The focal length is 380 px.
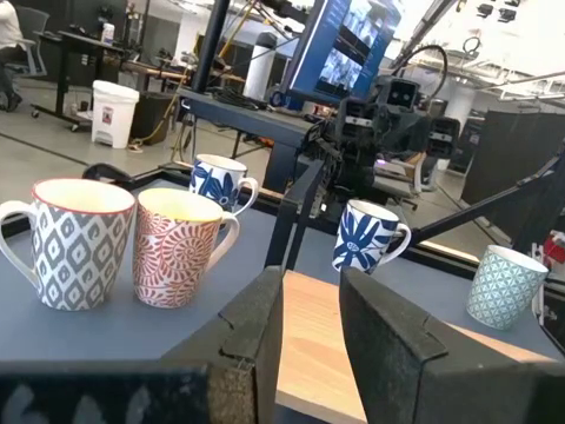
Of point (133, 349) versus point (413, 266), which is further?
point (413, 266)

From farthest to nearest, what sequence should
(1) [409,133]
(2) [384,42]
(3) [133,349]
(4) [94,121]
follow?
(4) [94,121], (2) [384,42], (1) [409,133], (3) [133,349]

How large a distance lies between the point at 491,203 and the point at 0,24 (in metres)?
4.423

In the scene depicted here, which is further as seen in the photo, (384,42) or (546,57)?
(546,57)

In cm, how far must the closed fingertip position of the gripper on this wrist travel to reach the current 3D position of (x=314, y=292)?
30.7

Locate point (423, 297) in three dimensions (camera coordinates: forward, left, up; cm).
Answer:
(62.0, -22.9, -13.9)

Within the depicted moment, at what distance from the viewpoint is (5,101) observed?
3.858m

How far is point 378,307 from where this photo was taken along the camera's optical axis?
7.8cm

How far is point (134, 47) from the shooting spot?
3952 mm

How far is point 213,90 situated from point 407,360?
1.381m

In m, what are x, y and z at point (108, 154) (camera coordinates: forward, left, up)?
(3.524, 1.617, 0.532)

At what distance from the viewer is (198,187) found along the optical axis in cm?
59.1

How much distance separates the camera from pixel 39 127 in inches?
145.43

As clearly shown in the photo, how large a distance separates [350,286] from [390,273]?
0.613m

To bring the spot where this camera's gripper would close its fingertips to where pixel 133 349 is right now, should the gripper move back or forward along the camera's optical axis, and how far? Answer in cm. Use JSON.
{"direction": "forward", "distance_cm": 21.3}

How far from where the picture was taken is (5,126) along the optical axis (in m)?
3.428

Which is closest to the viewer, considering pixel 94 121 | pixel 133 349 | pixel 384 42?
pixel 133 349

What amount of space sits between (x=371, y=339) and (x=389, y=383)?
0.010 meters

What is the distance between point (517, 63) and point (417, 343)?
15.475ft

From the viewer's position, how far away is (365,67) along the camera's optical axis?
4.759ft

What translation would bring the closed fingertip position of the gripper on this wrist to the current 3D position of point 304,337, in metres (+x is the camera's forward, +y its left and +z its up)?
(0.218, -0.010, -0.088)

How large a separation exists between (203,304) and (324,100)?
3.304ft

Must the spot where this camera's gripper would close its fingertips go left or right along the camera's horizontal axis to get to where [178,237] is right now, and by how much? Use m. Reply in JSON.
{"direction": "left", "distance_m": 0.105}

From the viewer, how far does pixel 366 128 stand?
0.569 meters

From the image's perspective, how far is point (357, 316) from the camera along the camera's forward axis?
8.8cm

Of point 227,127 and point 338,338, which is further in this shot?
point 227,127

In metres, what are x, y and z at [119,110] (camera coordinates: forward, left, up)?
(3.543, 1.525, 0.953)
